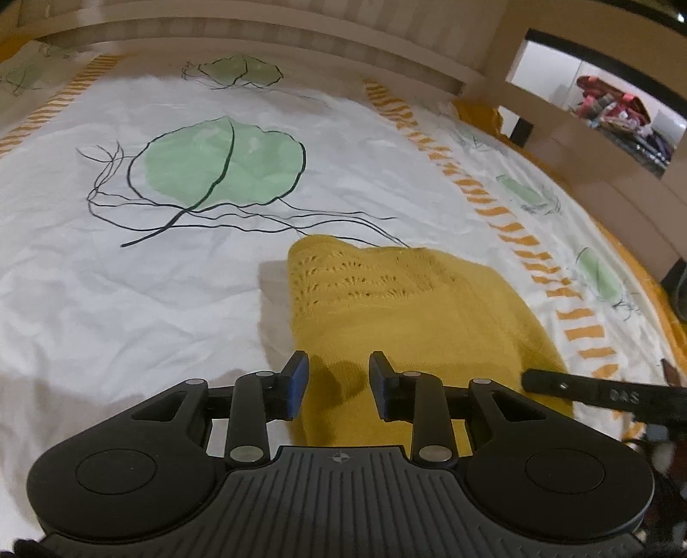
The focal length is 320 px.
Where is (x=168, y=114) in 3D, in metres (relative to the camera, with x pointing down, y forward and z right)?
(-0.297, 0.436, -0.294)

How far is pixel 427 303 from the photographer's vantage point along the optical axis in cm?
22.3

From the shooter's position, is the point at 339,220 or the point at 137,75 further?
the point at 137,75

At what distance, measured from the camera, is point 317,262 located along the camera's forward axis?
0.228 meters

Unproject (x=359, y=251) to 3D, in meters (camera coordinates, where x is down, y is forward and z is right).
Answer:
(-0.026, 0.243, 0.015)

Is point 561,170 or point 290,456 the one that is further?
point 561,170

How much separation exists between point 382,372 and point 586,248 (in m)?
0.604

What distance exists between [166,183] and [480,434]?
0.366m

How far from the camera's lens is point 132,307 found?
194 mm

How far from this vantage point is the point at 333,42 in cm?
86.9

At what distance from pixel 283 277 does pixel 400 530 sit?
222 mm

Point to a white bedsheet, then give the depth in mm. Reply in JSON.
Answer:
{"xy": [129, 301], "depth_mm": 196}

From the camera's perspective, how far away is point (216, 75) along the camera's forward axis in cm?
62.5

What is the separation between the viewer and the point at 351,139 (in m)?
0.513

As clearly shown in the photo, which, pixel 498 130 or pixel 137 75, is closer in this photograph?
pixel 137 75

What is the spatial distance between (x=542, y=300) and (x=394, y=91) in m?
0.833

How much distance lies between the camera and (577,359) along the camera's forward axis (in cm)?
27.3

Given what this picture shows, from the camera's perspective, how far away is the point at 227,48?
762 millimetres
